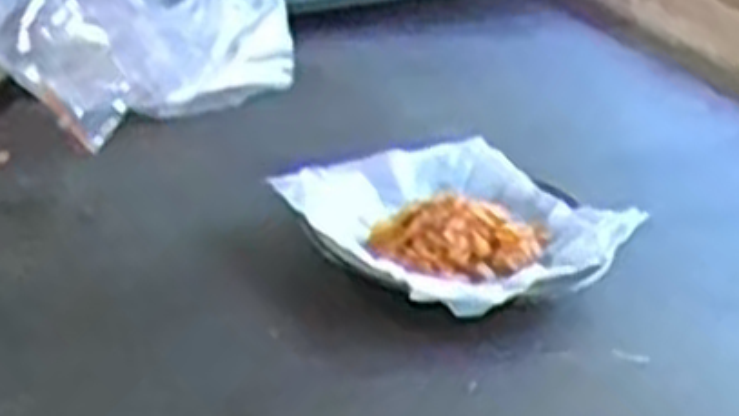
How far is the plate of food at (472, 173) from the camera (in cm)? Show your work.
Edges: (269, 180), (647, 218)
Real size: about 23.5 cm
Size in the image = sqrt((647 - 269)^2 + (218 - 180)^2) = 380 px
Focal length: about 1340 px
Distance from the camera = focal length * real size / size in the image = 1340 * 23.5 / 380 = 82.9 cm
